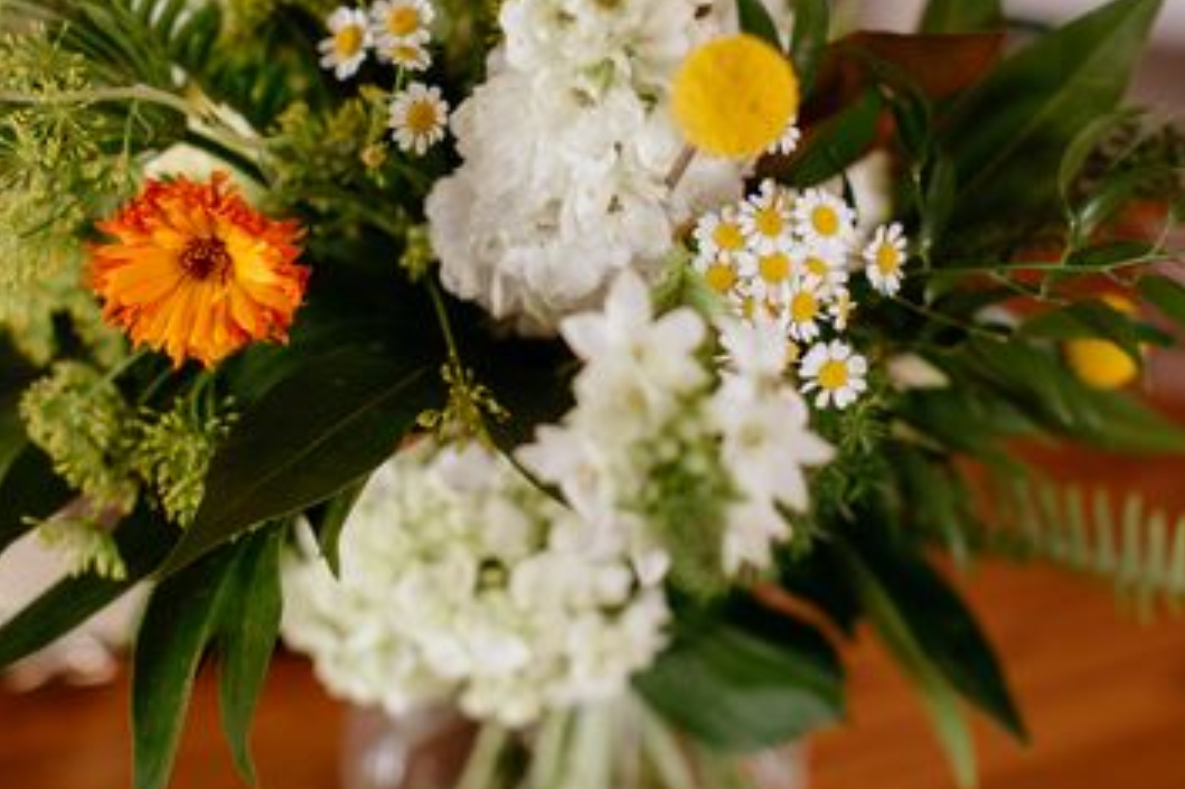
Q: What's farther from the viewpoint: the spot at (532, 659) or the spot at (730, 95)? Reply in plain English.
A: That would be the spot at (532, 659).
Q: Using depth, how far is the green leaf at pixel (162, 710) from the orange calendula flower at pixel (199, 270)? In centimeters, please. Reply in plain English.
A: About 10.7 centimetres apart.
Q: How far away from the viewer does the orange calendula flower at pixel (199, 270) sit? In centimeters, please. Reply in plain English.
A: Depth: 96.0 centimetres.
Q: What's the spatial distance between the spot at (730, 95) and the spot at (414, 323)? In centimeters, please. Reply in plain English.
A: Somewhere around 13.7 centimetres.
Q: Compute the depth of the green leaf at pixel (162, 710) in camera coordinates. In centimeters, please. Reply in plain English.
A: Its depth is about 98.0 centimetres.
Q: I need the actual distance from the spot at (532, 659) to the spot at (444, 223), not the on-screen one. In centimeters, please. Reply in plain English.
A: Best guess: 14.2 centimetres.
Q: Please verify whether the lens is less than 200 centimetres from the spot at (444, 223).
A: yes
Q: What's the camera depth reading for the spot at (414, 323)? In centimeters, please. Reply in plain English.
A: Roughly 102.8 centimetres.
